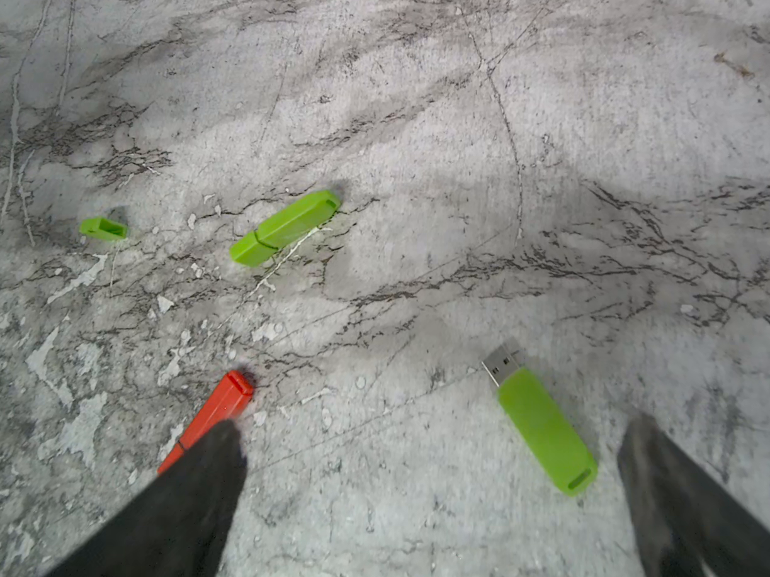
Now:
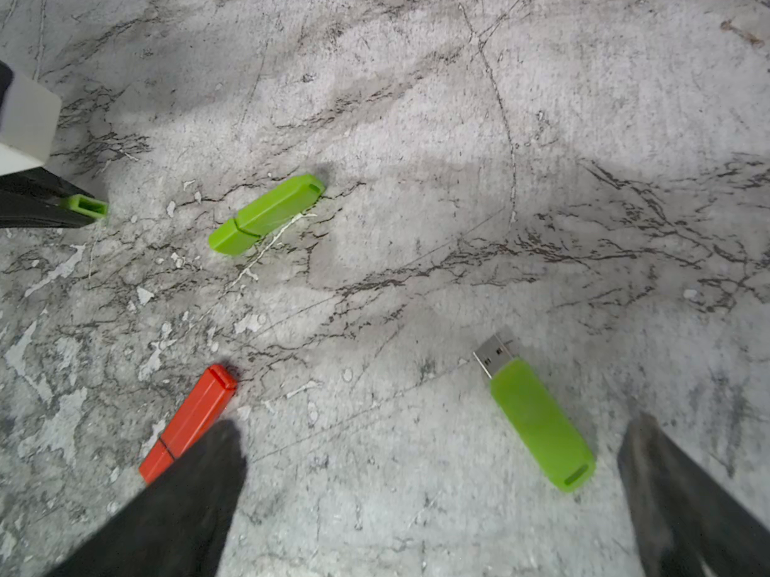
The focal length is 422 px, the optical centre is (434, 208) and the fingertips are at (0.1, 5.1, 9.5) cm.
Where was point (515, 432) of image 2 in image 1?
[521, 439]
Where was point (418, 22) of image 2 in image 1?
[431, 48]
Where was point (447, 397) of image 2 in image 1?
[456, 404]
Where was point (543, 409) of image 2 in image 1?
[548, 416]
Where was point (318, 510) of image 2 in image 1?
[331, 513]
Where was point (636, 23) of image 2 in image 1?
[635, 54]
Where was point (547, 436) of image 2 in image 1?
[551, 442]
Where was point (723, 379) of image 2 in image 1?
[718, 390]
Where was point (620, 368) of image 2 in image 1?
[621, 378]
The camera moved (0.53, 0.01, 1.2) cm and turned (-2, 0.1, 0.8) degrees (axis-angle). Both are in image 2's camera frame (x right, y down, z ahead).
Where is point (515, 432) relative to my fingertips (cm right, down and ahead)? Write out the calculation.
In image 1: (521, 439)
Lens distortion: small, but non-square pixels can throw off triangulation
Depth ≈ 17.1 cm
Right of the camera ≈ 3.3 cm
Down from the camera ≈ 8.5 cm
Offset = (right, down, depth) − fingertips = (3.3, 8.5, 17.1) − (0.1, 5.1, 9.5) = (3.2, 3.4, 7.6) cm
Would closing now pinch that exact spot? no
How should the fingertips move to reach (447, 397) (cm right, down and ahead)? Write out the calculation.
In image 1: (456, 404)
Lens distortion: small
With the camera's turn undone = (456, 404) rotated by (2, -0.1, -0.8) degrees = (458, 386)
Shift in x = 458 − 447 = 11 px
Pixels from centre = 458 − 434 = 24 px
Depth = (focal length × move right − pixels from centre × move ahead) ÷ shift = (422 × 0.53 − 24 × 1.2) ÷ 11 = (223.66 − 28.8) ÷ 11 = 194.86 ÷ 11 = 17.7 cm
Right of the camera ≈ 0.6 cm
Down from the camera ≈ 7.4 cm
Offset = (right, down, depth) − fingertips = (0.6, 7.4, 17.7) − (0.1, 5.1, 9.5) = (0.5, 2.3, 8.2) cm
Would closing now pinch that exact spot? no
